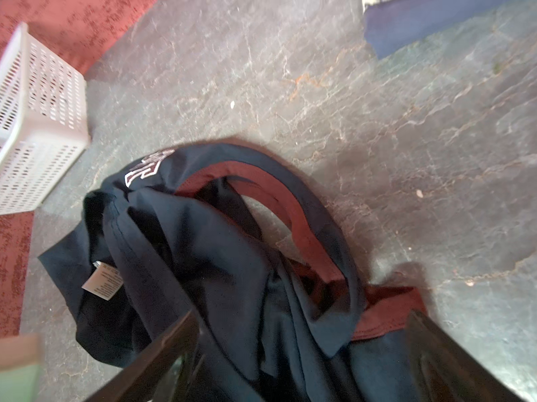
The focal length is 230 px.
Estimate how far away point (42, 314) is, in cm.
46.3
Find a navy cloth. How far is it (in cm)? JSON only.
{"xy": [187, 250], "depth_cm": 23.3}
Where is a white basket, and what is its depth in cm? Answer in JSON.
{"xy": [35, 137], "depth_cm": 38.5}
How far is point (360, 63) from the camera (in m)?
0.21
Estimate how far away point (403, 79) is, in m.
0.19
